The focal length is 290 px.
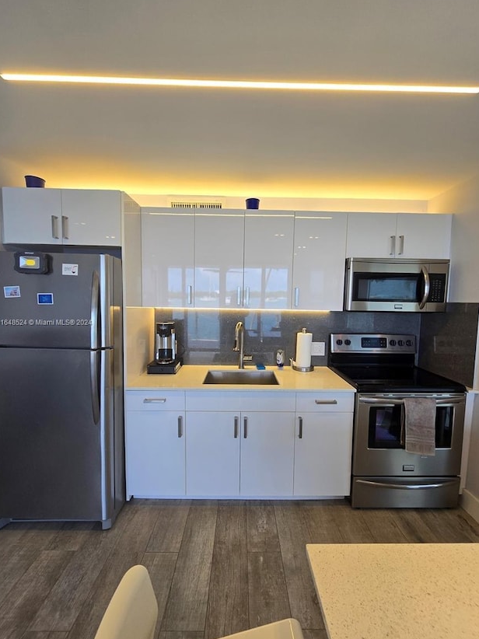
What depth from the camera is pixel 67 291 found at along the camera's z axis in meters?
1.82

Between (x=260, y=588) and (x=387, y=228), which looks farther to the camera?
(x=387, y=228)

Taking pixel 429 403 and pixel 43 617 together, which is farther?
pixel 429 403

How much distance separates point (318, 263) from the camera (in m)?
2.41

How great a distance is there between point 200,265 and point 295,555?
83.5 inches

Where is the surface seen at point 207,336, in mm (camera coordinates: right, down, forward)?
(-312, 163, 2740)

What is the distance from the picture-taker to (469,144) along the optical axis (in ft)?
5.69

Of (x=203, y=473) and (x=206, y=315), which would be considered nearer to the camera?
(x=203, y=473)

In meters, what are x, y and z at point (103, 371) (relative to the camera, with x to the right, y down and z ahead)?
(-0.89, 0.34, 1.87)

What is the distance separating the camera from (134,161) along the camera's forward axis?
6.74ft

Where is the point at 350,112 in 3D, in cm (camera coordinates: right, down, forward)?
(56, -105, 146)

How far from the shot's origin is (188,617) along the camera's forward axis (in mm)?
1421

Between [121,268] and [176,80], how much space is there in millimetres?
1187

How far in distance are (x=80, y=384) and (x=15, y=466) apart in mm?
730

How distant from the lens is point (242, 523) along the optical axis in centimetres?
200

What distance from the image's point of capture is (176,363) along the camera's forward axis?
251 cm

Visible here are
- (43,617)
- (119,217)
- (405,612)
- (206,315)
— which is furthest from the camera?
(206,315)

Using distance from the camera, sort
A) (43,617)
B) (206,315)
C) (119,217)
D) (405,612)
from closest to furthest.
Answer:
(405,612) < (43,617) < (119,217) < (206,315)

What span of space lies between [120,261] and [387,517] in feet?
8.82

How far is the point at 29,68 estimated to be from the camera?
3.99 ft

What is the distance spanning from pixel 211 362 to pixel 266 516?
1311mm

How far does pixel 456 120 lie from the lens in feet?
4.93

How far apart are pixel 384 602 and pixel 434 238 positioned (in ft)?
8.29
